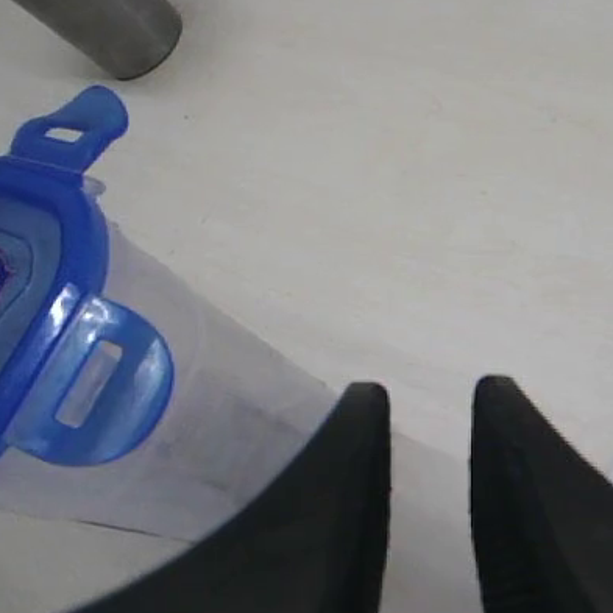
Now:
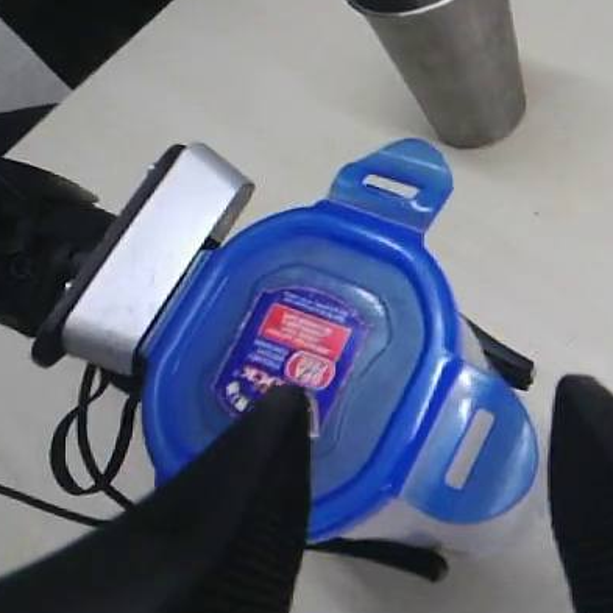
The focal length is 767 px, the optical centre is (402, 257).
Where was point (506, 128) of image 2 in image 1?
[163, 51]
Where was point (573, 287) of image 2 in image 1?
[211, 171]
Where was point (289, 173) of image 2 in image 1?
out of view
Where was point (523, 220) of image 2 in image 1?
[175, 126]
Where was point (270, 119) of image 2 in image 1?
out of view
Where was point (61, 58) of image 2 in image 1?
out of view
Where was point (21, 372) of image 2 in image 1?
out of view
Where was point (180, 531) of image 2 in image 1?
on the gripper
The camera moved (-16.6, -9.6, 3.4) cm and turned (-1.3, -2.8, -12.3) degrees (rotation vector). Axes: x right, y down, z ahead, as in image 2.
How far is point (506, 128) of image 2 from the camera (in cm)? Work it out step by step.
Same point in image 1: (163, 51)
Lens distortion: small
Corrected for the turn = (163, 51) rotated by (1.3, 2.8, 12.3) degrees = (252, -7)
Parallax in x = 252 - 506 = -254 px
Pixels from centre = 252 - 402 = -150 px
Depth = (focal length × move right - pixels from centre × move ahead) / parallax = (767 × (-16.6) - (-150) × 3.4) / (-254) = (-12732.2 - (-510)) / (-254) = -12222.2 / (-254) = 48.1 cm
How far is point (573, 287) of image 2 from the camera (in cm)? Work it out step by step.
Same point in image 1: (211, 171)
Lens distortion: small
Corrected for the turn = (211, 171) rotated by (1.3, 2.8, 12.3) degrees = (274, 120)
Parallax in x = 274 - 573 = -299 px
Pixels from centre = 274 - 402 = -128 px
Depth = (focal length × move right - pixels from centre × move ahead) / parallax = (767 × (-16.6) - (-128) × 3.4) / (-299) = (-12732.2 - (-435.2)) / (-299) = -12297 / (-299) = 41.1 cm
